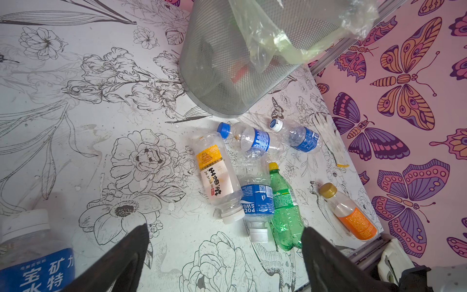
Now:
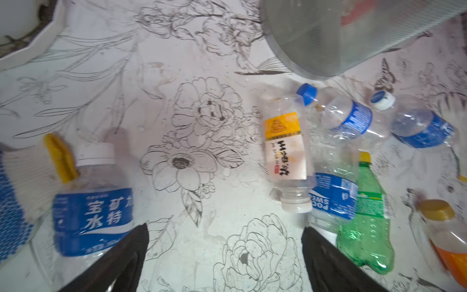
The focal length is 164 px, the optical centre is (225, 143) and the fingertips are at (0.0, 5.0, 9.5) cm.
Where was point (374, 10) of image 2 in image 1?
[248, 72]
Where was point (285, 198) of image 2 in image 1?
[224, 213]
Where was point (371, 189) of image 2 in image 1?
[282, 187]
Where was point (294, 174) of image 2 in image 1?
[224, 191]
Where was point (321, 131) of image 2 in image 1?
[242, 154]
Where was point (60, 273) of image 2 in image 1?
out of view
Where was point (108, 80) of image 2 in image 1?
[34, 148]
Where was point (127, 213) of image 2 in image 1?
[70, 274]
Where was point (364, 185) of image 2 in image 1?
[278, 186]
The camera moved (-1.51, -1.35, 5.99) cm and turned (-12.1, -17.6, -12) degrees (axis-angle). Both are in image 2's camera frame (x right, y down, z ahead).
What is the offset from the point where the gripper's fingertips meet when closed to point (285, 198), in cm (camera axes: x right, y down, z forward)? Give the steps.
Same point in image 1: (224, 213)
Lens distortion: small
Corrected for the turn = (224, 213) rotated by (12.1, 17.6, 12) degrees = (263, 180)
Disparity in x = 263 - 285 = -22 px
Pixels from centre = 263 - 225 = 38 px
Depth = (focal length * move right - pixels from centre * move ahead) / disparity = (164 * (-1.51) - 38 * 5.99) / (-22) = (-247.64 - 227.62) / (-22) = -475.26 / (-22) = 21.6 cm
Right of the camera ≈ 7.9 cm
Down from the camera ≈ 6.8 cm
From the fingertips = (right, down, depth) - fingertips = (7.9, 6.8, 21.6) - (0.0, 5.0, 9.5) = (7.9, 1.8, 12.1) cm
Would closing now pinch that exact spot? no
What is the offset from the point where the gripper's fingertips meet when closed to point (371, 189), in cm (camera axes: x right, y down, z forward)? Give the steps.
Same point in image 1: (282, 187)
Lens distortion: small
Corrected for the turn = (282, 187) rotated by (12.1, 17.6, 12) degrees = (334, 173)
Disparity in x = 334 - 371 = -37 px
Pixels from centre = 334 - 225 = 109 px
Depth = (focal length * move right - pixels from centre * move ahead) / disparity = (164 * (-1.51) - 109 * 5.99) / (-37) = (-247.64 - 652.91) / (-37) = -900.55 / (-37) = 24.3 cm
Right of the camera ≈ 21.7 cm
Down from the camera ≈ 6.5 cm
From the fingertips = (right, down, depth) - fingertips = (21.7, 6.5, 24.3) - (0.0, 5.0, 9.5) = (21.7, 1.5, 14.8) cm
Would closing now pinch that exact spot? no
